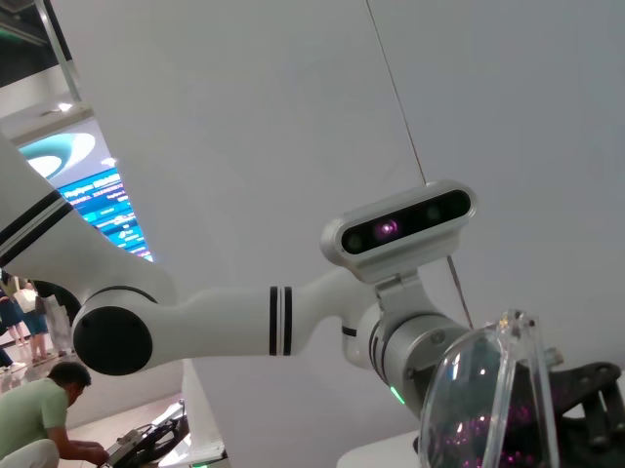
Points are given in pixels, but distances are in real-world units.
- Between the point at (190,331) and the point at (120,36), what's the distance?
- 465 millimetres.
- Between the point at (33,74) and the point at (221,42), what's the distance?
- 3842 millimetres.
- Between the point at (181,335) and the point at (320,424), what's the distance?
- 387 millimetres.
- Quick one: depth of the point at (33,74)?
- 4044 millimetres.
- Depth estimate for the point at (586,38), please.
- 706 millimetres.
